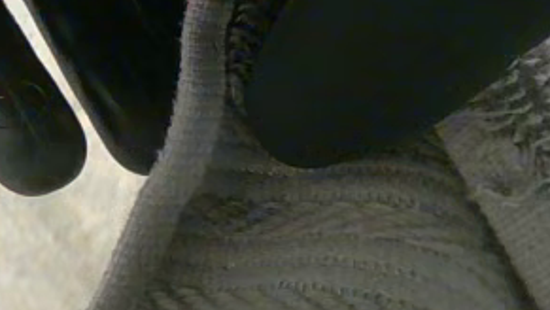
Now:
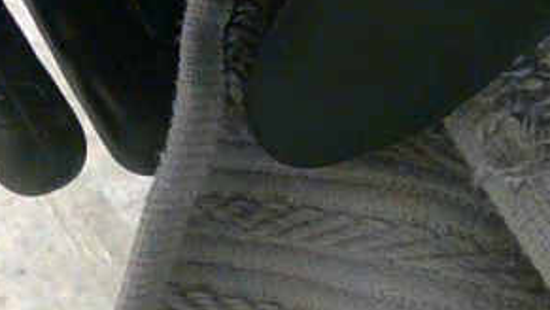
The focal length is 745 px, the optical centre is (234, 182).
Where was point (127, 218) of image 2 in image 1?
[74, 201]
